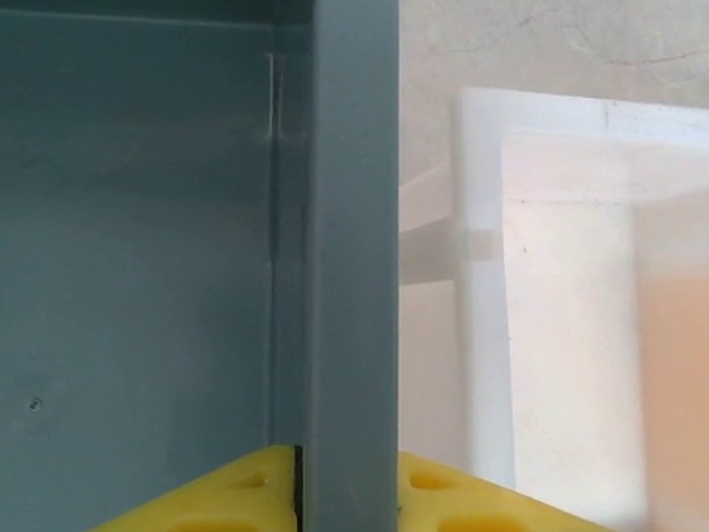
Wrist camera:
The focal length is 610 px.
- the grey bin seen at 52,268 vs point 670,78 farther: Point 670,78.
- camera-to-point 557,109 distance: 139 mm.
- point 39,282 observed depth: 166 mm.
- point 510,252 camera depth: 217 mm.
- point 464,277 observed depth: 131 mm.
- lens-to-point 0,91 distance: 166 mm.
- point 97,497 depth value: 166 mm.
